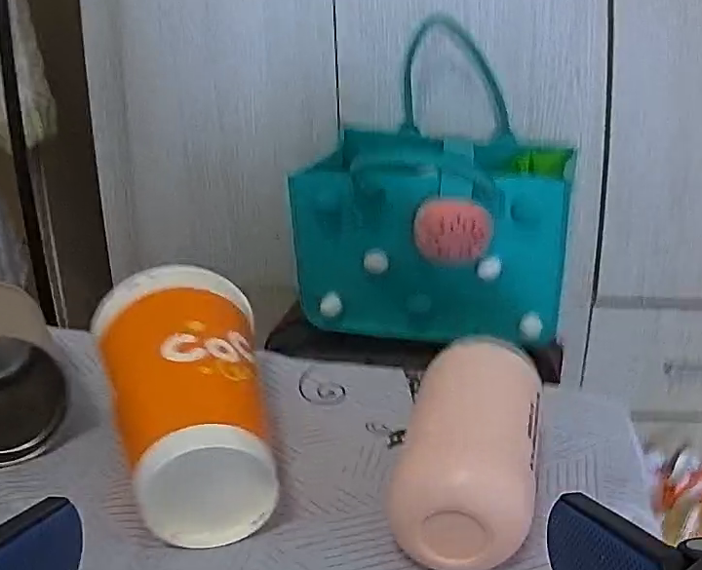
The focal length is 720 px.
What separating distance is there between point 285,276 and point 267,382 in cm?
59.4

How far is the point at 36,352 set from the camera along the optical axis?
0.356 metres

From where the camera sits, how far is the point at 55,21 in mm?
1043

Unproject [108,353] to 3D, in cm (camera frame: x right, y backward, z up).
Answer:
(-12.0, -34.6, -3.3)

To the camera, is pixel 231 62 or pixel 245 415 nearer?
pixel 245 415

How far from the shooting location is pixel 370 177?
0.742 metres

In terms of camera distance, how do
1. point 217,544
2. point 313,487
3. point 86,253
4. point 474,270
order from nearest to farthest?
point 217,544, point 313,487, point 474,270, point 86,253

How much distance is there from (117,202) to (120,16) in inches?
10.54

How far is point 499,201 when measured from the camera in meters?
0.729

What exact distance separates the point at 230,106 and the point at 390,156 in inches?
11.21

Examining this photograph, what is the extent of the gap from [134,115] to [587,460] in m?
0.802

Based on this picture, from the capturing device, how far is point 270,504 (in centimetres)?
29.4

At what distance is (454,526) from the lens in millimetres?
264

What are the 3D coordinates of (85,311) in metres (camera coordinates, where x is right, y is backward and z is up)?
(-0.487, -1.275, -0.044)

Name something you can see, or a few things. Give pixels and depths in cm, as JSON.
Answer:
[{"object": "orange cup", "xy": [192, 414], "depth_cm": 28.5}]

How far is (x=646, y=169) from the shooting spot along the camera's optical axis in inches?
35.65

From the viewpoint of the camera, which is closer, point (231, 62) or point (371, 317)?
point (371, 317)

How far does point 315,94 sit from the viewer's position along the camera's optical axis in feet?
3.015
